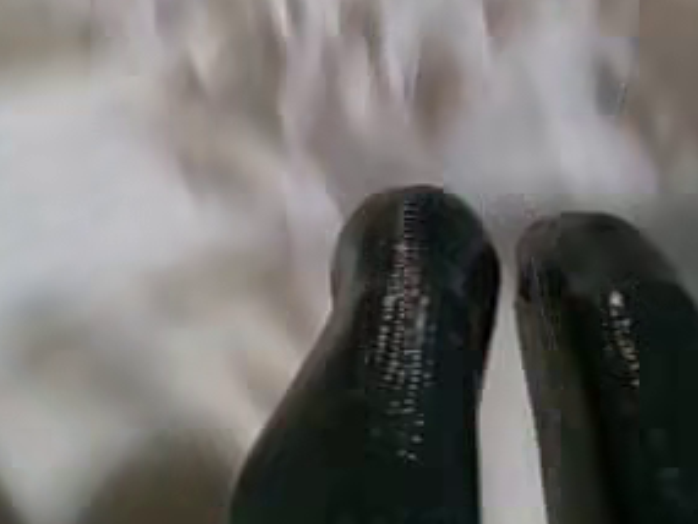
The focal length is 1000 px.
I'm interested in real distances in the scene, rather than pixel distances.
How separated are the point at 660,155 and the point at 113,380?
0.485 feet

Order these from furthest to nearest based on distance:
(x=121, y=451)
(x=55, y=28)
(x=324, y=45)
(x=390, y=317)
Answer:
(x=55, y=28)
(x=324, y=45)
(x=121, y=451)
(x=390, y=317)

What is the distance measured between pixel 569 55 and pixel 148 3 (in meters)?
0.235

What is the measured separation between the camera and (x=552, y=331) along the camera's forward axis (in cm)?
8.2

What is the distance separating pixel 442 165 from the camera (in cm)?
21.1

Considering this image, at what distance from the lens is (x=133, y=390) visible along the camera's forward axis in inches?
5.41

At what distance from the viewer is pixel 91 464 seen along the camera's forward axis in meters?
0.128

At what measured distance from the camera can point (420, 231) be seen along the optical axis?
0.287ft

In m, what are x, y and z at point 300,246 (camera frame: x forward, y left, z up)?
(0.183, 0.009, 0.003)

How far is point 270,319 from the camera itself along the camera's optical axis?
0.520 feet

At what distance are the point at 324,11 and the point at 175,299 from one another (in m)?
0.101

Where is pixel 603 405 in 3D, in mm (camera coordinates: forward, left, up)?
(69, -18, -10)

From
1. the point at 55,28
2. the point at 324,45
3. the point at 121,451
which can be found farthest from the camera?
the point at 55,28

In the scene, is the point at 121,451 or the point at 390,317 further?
the point at 121,451

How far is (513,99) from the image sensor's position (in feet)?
0.710

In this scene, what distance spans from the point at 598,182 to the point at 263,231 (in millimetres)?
77

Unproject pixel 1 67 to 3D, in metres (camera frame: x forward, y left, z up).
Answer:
(0.360, 0.125, 0.070)

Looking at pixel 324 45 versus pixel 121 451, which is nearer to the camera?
pixel 121 451

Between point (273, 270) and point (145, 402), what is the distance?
4.1cm

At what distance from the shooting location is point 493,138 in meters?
0.213

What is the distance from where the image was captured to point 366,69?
0.223m

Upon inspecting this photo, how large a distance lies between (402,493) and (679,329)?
26 millimetres

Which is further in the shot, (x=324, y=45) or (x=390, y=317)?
(x=324, y=45)
